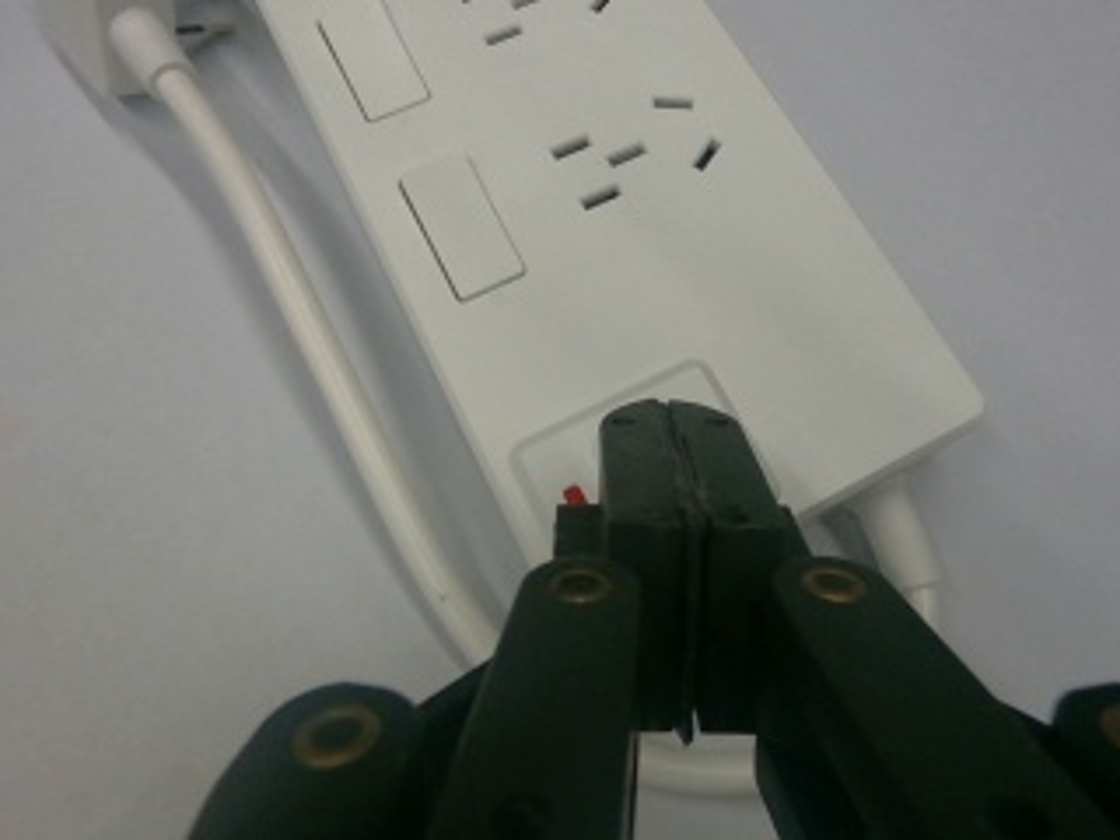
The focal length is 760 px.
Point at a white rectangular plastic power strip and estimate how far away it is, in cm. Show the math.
Pixel: (628, 250)
Edge pixels: (416, 317), (791, 129)
Apparent size = sqrt((791 - 416)**2 + (317 - 129)**2) = 419 px
Real size ~ 8.0 cm
Depth = focal length * real size / apparent size = 760 * 8.0 / 419 = 14.5 cm
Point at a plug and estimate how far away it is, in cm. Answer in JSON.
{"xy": [89, 54], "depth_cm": 16.2}
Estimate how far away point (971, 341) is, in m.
0.163
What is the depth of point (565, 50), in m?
0.153
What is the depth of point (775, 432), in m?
0.126
